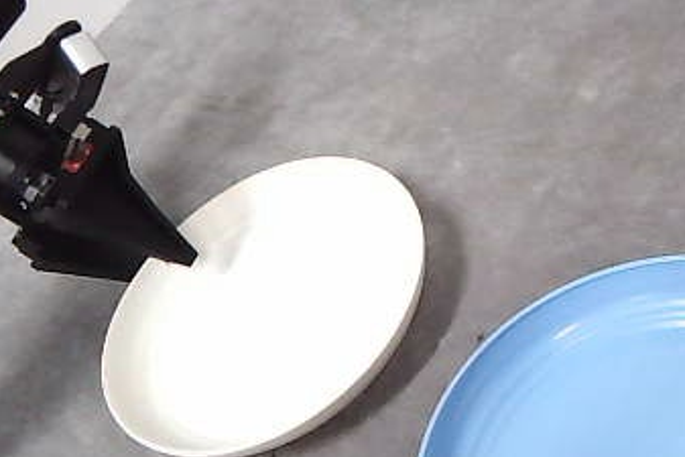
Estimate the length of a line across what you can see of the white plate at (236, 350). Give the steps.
Real size: about 19.5 cm
Edges: (138, 440), (397, 181)
Size in the image = sqrt((397 - 138)^2 + (440 - 181)^2) = 366 px
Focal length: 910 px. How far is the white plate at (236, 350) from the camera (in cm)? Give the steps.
Depth = focal length * real size / size in the image = 910 * 19.5 / 366 = 48.5 cm
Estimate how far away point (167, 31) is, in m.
0.78
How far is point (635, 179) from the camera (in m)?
0.47
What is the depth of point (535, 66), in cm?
54.9
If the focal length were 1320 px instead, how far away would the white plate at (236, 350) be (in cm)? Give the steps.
Depth = focal length * real size / size in the image = 1320 * 19.5 / 366 = 70.3 cm
